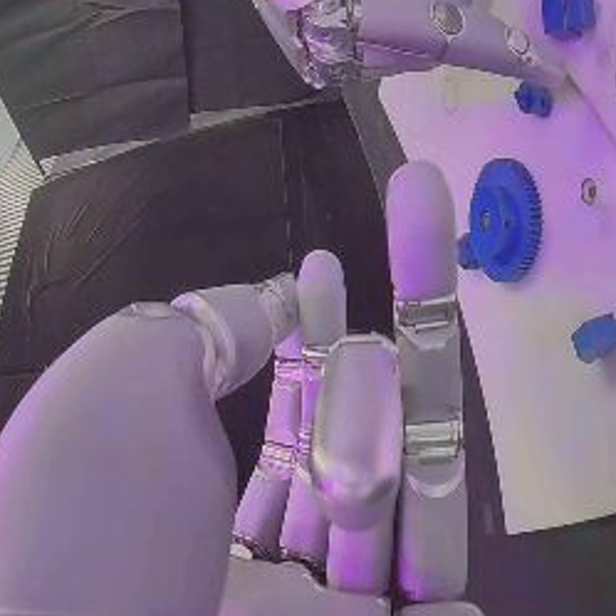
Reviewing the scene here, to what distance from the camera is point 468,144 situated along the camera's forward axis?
0.239 m

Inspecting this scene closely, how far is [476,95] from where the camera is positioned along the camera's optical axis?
21.9cm

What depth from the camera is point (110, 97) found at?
102.7 cm

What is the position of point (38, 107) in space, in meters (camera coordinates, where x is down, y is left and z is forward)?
(-0.666, 0.964, 0.926)

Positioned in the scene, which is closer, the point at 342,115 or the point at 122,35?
the point at 122,35

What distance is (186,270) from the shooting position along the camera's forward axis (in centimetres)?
98.1

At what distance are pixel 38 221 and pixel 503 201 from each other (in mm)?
1607

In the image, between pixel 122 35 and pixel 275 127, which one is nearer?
pixel 122 35

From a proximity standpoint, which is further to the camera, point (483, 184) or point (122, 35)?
point (122, 35)

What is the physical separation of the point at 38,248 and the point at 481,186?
4.851 feet

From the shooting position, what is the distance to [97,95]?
996 millimetres

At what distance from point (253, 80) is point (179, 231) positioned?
1.942ft

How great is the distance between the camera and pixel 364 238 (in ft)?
3.363

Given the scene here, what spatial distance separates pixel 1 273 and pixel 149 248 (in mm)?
814

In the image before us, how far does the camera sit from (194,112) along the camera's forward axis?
4.080ft

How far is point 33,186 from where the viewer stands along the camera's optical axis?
4.192 feet

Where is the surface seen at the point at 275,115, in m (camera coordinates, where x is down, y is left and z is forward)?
(-0.624, 0.103, 1.294)

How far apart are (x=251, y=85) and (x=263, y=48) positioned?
0.142m

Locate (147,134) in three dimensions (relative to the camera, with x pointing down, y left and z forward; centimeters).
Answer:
(-59.1, 62.0, 120.8)

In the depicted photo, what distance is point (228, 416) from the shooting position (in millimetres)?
770

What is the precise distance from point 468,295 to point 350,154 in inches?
40.12

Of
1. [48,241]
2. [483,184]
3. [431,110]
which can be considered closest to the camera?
[483,184]

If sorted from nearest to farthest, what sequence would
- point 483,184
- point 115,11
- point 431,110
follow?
point 483,184, point 431,110, point 115,11
